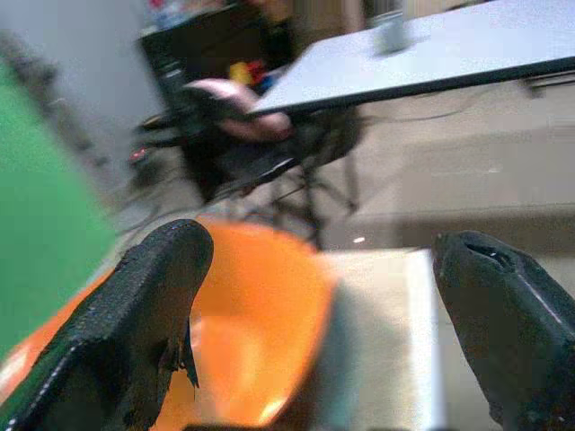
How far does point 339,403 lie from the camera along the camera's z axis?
21.3cm

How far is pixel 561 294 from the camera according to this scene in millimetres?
67

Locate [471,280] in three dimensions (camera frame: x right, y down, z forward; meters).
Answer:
(0.041, 0.015, 0.083)

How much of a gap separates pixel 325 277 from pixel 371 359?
0.201ft

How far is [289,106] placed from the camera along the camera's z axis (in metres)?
0.728

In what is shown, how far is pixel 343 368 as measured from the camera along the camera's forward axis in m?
0.231

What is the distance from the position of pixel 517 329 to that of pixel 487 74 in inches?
24.70

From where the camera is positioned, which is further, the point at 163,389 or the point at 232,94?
the point at 232,94

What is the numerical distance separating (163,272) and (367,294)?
0.226 m

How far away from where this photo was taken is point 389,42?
842 millimetres

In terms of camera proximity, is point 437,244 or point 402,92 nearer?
point 437,244

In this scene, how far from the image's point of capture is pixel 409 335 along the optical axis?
24.0cm

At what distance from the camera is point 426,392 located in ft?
0.682

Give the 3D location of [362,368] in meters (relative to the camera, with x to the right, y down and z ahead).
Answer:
(0.045, 0.096, 0.229)

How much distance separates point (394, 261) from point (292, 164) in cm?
92.8

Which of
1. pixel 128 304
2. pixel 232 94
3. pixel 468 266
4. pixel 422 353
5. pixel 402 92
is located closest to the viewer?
pixel 128 304

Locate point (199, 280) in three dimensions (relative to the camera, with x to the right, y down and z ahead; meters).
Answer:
(-0.024, 0.017, 0.096)

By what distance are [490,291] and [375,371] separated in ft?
0.561

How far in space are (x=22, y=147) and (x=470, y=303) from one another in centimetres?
38.2

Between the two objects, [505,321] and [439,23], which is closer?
[505,321]

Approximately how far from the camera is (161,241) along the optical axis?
3.23 inches

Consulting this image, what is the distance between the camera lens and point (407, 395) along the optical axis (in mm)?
210

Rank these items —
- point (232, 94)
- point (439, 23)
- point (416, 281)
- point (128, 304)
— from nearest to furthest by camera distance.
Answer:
1. point (128, 304)
2. point (416, 281)
3. point (439, 23)
4. point (232, 94)
